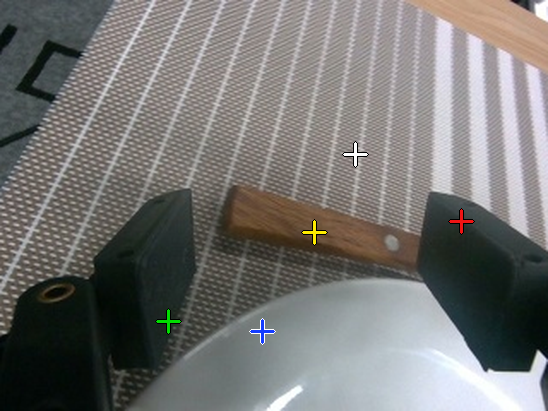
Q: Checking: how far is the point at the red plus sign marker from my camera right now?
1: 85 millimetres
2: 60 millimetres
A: 1
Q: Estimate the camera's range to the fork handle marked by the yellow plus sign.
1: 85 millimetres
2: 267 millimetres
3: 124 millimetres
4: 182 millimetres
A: 3
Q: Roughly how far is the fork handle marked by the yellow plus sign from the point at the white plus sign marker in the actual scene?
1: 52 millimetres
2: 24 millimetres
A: 1
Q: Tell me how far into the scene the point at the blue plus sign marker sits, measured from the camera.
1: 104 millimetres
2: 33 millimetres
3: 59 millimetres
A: 1
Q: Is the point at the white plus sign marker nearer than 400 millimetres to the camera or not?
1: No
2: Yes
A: 2
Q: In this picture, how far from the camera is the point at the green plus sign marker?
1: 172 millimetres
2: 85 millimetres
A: 2
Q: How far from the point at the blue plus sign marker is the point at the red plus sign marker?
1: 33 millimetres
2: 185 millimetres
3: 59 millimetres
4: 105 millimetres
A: 3
